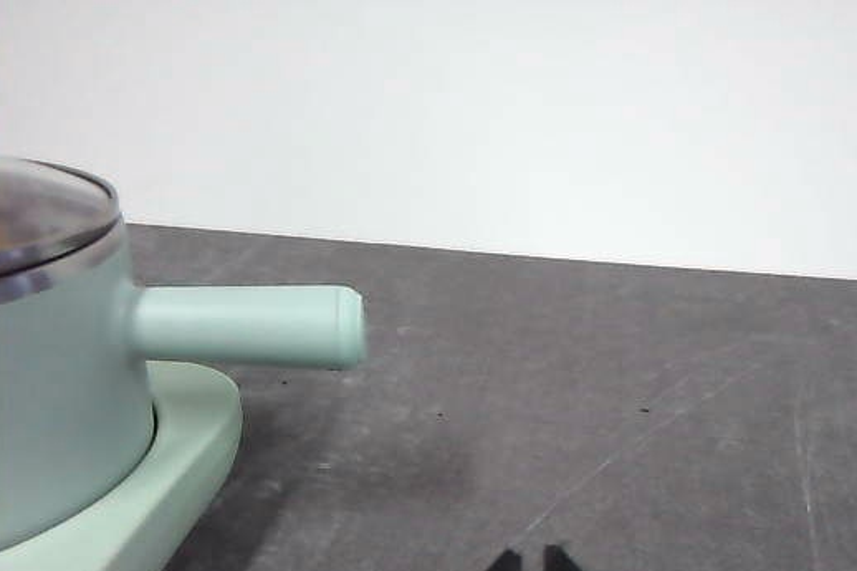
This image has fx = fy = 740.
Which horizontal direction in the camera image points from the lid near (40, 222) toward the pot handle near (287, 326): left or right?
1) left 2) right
2) right
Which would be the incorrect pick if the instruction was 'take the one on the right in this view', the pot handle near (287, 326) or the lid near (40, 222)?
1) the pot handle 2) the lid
2) the lid
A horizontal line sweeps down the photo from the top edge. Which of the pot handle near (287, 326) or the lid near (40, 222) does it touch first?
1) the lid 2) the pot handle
1) the lid
